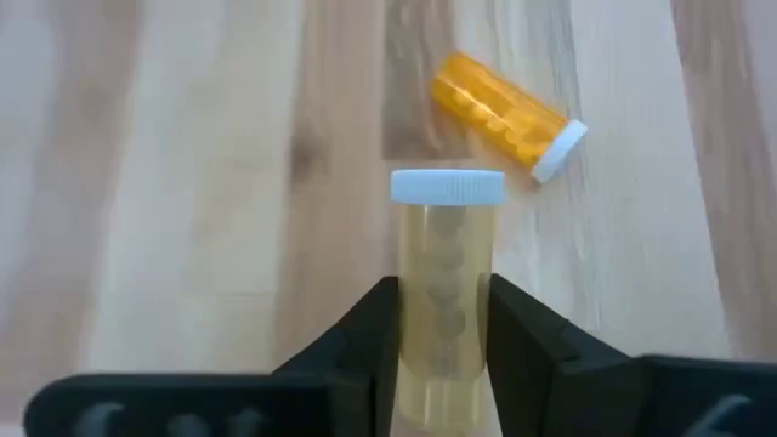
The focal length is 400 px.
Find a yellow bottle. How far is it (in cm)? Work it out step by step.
Position in the image: (532, 132)
Edges: (443, 66), (564, 155)
Size in the image = sqrt((564 - 443)**2 + (155 - 66)**2) = 150 px
Physical size ~ 6.5 cm
Distance = focal length * physical size / size in the image = 400 * 6.5 / 150 = 17.3 cm
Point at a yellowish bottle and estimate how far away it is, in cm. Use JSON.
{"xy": [446, 198], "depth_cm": 8.8}
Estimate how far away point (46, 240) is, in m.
0.194
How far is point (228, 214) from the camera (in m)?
0.185
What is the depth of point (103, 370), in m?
0.180
